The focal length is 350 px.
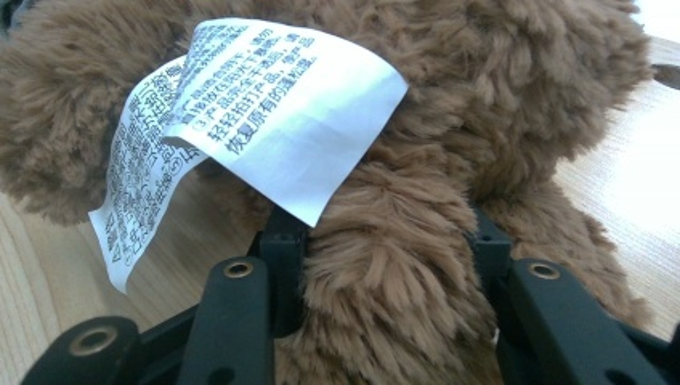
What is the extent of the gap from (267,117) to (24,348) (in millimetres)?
129

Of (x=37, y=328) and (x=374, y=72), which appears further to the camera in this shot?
(x=37, y=328)

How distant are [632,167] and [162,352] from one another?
0.26 m

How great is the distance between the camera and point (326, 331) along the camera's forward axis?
0.07m

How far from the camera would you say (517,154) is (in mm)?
88

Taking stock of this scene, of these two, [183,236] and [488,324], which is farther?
[183,236]

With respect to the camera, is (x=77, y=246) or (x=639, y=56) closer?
(x=639, y=56)

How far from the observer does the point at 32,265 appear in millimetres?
146

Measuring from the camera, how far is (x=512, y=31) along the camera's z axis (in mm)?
76

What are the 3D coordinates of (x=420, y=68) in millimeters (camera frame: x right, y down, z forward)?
(19, -29, 80)

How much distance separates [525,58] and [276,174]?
0.199 feet

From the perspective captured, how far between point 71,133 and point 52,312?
2.91 inches

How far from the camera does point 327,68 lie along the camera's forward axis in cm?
7.9

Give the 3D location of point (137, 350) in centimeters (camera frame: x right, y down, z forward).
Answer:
(-3.3, 2.6, 5.6)

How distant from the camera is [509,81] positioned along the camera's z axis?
0.08m

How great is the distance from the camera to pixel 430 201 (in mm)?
78

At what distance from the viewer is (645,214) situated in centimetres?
18.2
